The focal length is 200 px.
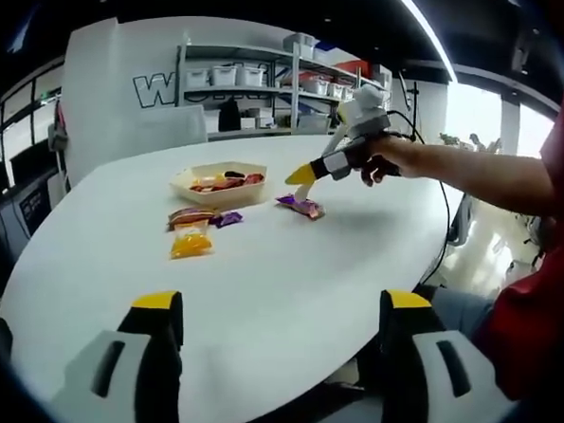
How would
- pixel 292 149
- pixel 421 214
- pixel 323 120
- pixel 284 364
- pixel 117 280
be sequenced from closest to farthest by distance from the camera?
1. pixel 284 364
2. pixel 117 280
3. pixel 421 214
4. pixel 292 149
5. pixel 323 120

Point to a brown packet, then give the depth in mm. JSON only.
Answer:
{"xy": [191, 215], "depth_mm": 280}

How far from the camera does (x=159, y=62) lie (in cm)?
165.6

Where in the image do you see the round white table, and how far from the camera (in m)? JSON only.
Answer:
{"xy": [285, 263], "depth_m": 0.225}

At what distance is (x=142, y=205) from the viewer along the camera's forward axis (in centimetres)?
34.0

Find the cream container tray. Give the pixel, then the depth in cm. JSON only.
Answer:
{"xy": [221, 198], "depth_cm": 33.0}

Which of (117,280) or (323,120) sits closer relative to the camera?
(117,280)

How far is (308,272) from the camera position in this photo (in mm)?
212

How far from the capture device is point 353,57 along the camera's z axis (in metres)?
3.23

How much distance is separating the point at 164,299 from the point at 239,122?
2677mm

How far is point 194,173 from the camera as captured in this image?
1.490 feet

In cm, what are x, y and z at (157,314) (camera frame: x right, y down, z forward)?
(-5.8, 4.9, 7.2)

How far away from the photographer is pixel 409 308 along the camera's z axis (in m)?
0.08

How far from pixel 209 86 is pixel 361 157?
2161mm

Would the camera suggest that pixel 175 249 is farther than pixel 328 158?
No

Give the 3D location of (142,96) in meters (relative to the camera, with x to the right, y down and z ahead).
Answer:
(-1.740, -1.426, 1.736)

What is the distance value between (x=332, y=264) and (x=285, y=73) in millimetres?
3469

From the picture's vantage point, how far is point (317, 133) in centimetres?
252.6

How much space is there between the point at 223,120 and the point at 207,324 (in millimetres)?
2623

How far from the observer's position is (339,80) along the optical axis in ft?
10.45
